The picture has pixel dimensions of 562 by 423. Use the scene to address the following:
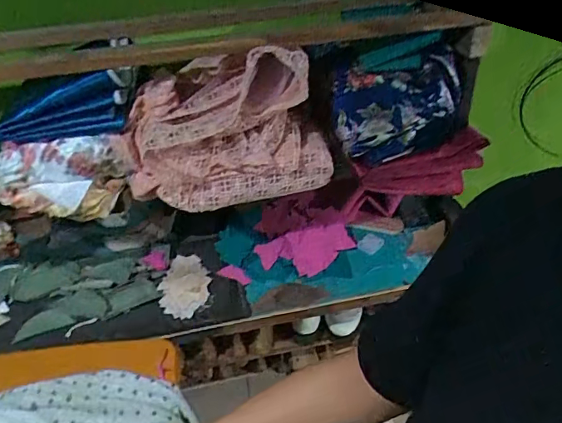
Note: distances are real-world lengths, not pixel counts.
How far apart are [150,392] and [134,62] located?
0.480m

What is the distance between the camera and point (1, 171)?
764 mm

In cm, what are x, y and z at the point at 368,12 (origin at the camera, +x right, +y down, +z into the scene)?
(12.9, -29.2, 69.3)

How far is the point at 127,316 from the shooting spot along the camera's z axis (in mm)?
894

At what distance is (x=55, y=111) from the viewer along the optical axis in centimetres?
67.1

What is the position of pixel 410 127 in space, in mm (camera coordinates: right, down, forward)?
(204, -132, 740)

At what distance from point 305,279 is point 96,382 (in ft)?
1.451

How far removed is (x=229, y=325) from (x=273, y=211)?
27.5cm

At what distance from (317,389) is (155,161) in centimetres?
43.0

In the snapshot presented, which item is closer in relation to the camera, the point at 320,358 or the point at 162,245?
the point at 162,245

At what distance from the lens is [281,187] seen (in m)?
0.765

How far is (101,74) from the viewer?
0.647 metres

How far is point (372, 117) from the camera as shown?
2.440ft

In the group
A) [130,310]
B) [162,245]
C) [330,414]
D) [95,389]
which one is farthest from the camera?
[162,245]

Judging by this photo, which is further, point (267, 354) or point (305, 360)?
point (305, 360)

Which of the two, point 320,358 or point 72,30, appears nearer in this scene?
point 72,30

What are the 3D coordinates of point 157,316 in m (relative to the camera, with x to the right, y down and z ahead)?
(-0.233, 0.197, 0.887)

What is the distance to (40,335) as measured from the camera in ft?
2.899

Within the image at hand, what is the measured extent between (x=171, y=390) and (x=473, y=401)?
1.573 ft

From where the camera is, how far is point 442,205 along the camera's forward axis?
104.8cm

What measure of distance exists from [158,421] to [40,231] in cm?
61.4

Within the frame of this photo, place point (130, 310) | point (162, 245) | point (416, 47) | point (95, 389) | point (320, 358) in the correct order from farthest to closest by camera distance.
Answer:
point (320, 358)
point (162, 245)
point (130, 310)
point (416, 47)
point (95, 389)

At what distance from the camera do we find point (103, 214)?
0.801 meters
